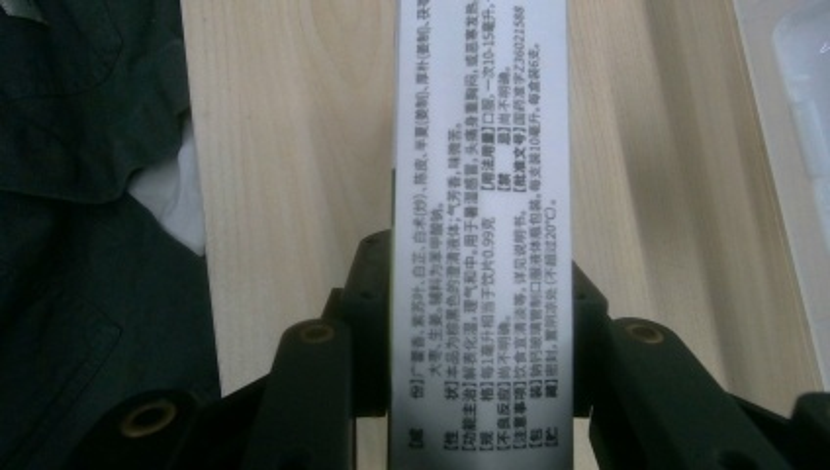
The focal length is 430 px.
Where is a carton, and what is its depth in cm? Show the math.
Position in the image: (480, 235)
Endpoints: (394, 234), (570, 234)
Apparent size = 570 - 394 = 176 px
Physical size ≈ 3.0 cm
Depth = focal length × physical size / apparent size = 430 × 3.0 / 176 = 7.3 cm
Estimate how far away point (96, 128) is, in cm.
22.4
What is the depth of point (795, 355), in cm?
15.8
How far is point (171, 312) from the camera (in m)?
0.24
